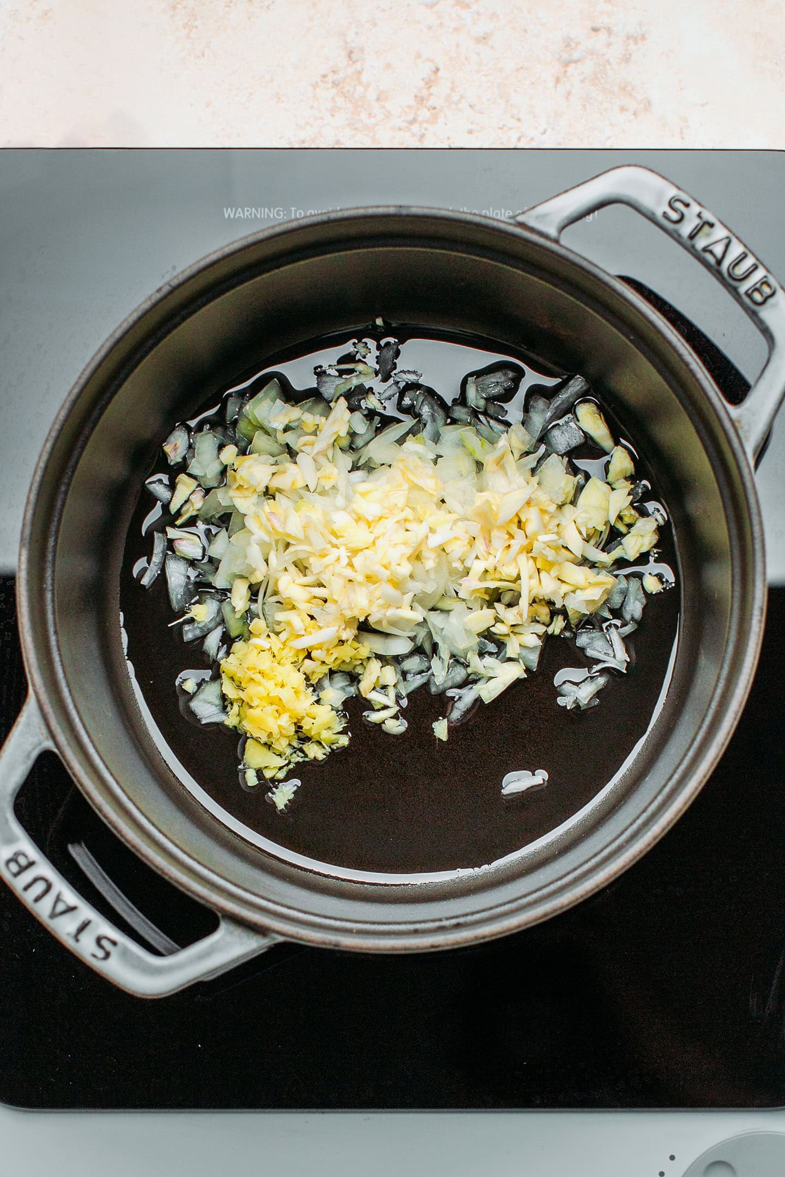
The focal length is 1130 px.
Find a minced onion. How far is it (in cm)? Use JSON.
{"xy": [451, 551], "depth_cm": 41.6}
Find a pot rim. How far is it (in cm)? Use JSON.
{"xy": [405, 929], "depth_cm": 36.4}
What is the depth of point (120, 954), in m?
0.349
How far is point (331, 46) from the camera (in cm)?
43.5
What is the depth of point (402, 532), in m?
0.411
